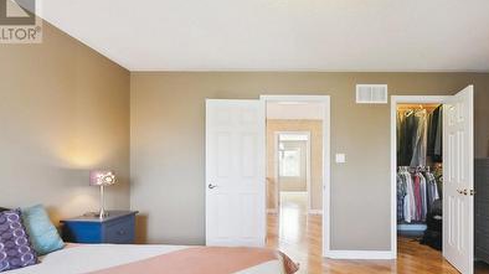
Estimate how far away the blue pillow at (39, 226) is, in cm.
178.8
